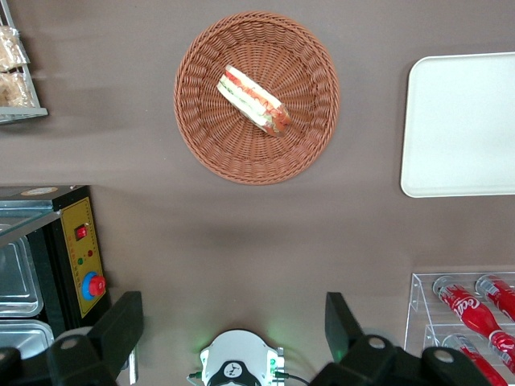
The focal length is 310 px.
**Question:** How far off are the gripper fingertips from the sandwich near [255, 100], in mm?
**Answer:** 397

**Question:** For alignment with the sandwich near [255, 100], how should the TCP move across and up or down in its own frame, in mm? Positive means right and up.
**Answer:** [7, 150]

